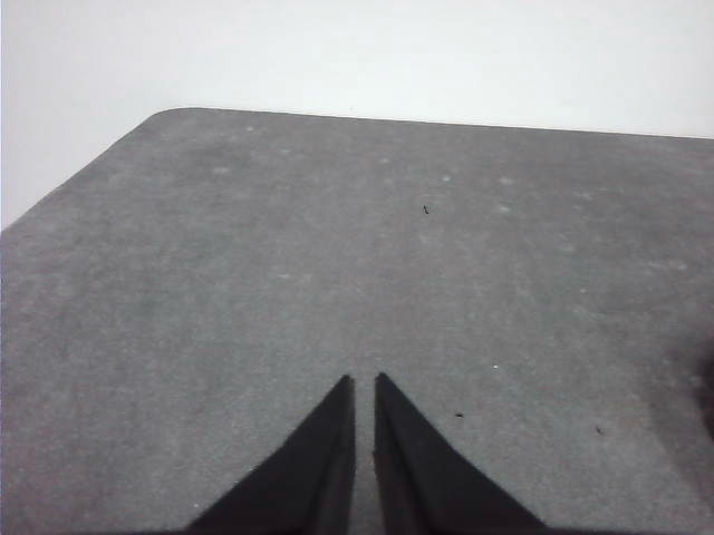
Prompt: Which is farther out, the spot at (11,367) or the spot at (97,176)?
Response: spot at (97,176)

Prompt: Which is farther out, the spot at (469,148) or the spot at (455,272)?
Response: spot at (469,148)

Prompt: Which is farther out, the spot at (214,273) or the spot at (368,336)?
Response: spot at (214,273)

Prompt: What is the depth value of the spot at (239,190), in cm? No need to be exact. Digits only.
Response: 50

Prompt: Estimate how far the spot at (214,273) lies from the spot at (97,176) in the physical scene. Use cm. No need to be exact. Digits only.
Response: 22

